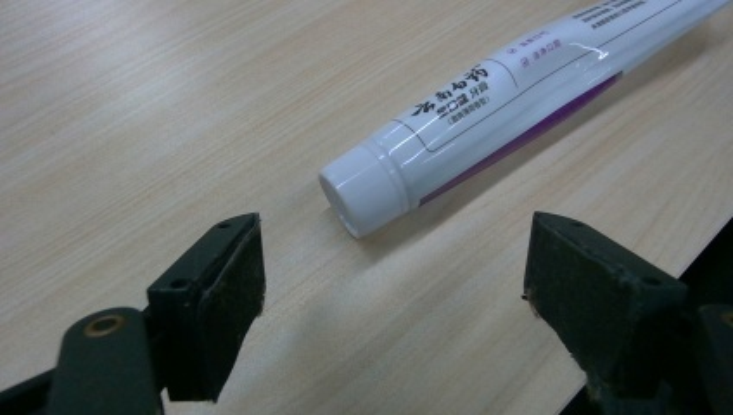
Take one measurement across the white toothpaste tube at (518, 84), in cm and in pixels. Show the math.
Real size ~ 3.5 cm
Endpoints: (498, 52), (548, 131)
Size in the image = sqrt((548 - 498)**2 + (131 - 52)**2) = 93 px
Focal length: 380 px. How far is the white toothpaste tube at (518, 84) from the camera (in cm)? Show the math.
Depth = focal length * real size / size in the image = 380 * 3.5 / 93 = 14.3 cm
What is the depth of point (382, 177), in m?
0.120
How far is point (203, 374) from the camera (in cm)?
6.6
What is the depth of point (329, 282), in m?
0.129
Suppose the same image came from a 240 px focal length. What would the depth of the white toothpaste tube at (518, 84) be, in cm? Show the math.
Depth = focal length * real size / size in the image = 240 * 3.5 / 93 = 9.0 cm
